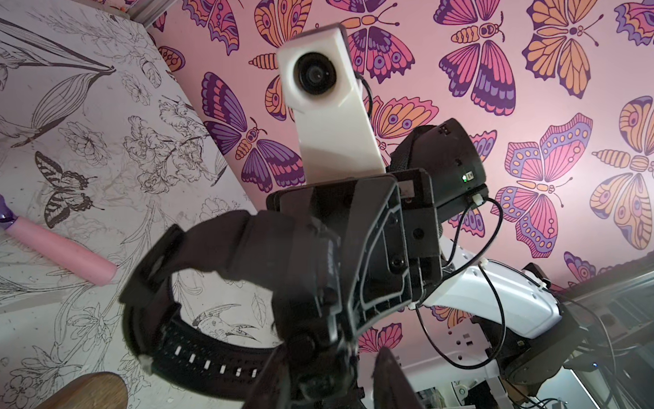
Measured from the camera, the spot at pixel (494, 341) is 40.6 cm away.
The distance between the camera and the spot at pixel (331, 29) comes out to 14.2 cm.
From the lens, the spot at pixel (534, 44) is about 56.5 cm away.
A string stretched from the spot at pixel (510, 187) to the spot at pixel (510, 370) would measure 39.7 cm.
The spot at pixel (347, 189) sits 16.6 cm from the camera.
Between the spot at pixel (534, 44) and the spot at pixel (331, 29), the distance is 62.6 cm.
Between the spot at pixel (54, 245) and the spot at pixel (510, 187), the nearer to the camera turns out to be the spot at pixel (54, 245).
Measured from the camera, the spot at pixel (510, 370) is 38.4 cm away.
